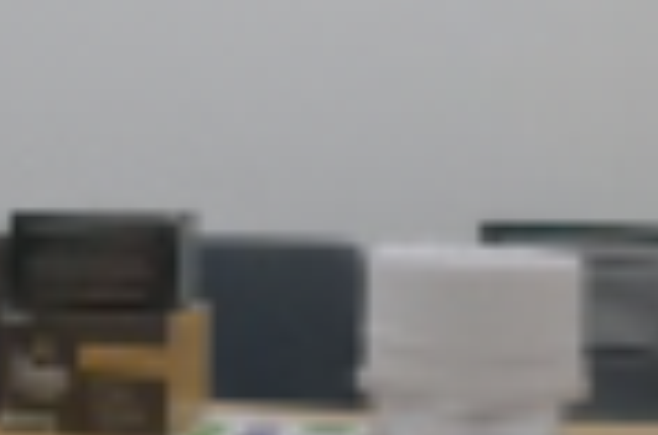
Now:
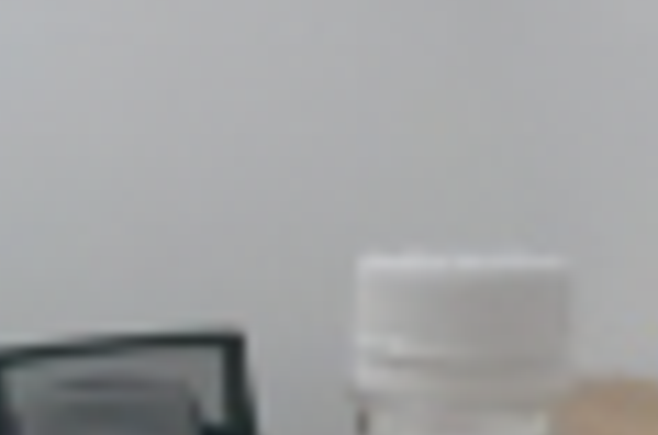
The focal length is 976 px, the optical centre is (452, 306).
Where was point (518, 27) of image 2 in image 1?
out of view
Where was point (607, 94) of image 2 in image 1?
out of view
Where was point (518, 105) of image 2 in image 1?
out of view
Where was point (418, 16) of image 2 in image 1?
out of view
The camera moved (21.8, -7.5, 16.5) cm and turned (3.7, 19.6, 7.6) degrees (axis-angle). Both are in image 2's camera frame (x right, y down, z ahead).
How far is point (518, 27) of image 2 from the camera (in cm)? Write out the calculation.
In image 1: out of view, so can't triangulate
Estimated depth: about 191.0 cm
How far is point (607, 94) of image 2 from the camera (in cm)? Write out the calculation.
In image 1: out of view, so can't triangulate
Estimated depth: about 162.8 cm
